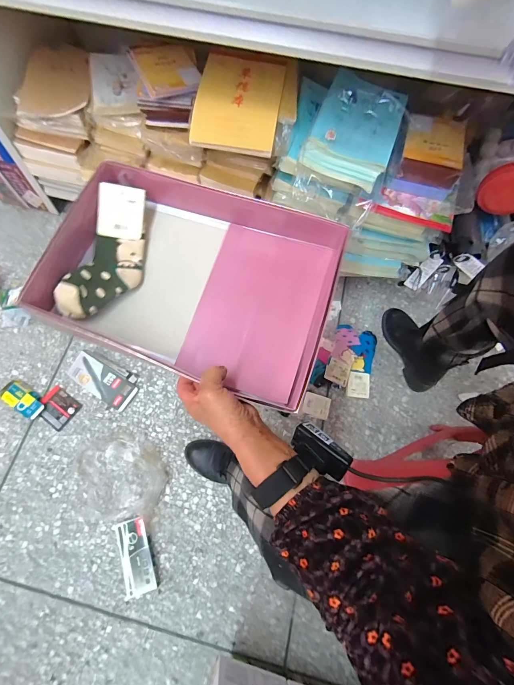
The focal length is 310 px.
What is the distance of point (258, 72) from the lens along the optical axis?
2.372ft

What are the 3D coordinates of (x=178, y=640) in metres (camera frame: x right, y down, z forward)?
(-0.180, 0.677, 0.643)

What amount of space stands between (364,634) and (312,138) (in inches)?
30.96

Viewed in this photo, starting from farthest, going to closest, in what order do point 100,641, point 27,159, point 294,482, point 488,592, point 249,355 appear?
point 27,159, point 100,641, point 249,355, point 294,482, point 488,592

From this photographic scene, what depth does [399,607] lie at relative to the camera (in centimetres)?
22.1

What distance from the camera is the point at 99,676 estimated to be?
0.60 m

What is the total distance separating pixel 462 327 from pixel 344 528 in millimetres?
570

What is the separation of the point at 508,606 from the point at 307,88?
0.95 m

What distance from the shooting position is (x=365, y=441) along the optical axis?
0.86 m

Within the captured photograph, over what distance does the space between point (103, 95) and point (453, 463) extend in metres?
1.04

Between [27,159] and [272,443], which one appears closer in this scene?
[272,443]

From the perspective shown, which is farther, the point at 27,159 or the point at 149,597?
the point at 27,159

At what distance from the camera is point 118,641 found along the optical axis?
24.80 inches

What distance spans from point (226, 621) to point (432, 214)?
1.04 m

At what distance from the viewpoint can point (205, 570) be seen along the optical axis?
69.8 centimetres

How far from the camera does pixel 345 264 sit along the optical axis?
85.7 centimetres

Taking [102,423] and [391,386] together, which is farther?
[391,386]

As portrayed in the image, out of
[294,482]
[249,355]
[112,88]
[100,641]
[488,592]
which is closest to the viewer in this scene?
[488,592]

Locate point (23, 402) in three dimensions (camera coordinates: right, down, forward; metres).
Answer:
(-0.649, 0.170, 0.793)

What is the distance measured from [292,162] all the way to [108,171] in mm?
413

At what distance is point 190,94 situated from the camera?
29.08 inches

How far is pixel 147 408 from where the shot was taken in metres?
0.84

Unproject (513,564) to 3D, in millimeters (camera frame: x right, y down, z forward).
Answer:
(178, 158, 221)
